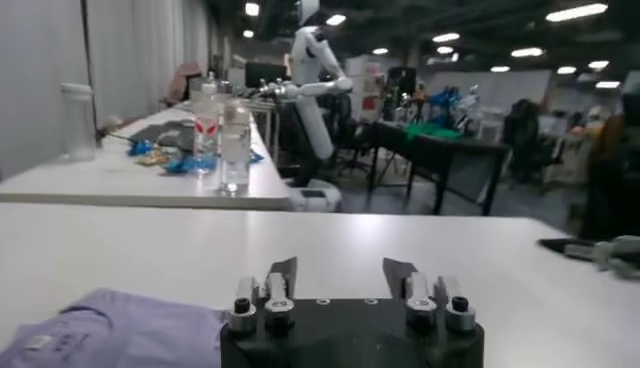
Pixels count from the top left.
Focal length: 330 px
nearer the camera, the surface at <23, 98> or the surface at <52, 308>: the surface at <52, 308>
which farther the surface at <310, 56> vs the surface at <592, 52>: the surface at <592, 52>
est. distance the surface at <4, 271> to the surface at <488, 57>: 7.2 metres
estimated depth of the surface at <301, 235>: 0.6 metres
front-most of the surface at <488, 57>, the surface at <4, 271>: the surface at <4, 271>
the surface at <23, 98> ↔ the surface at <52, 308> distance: 2.2 metres
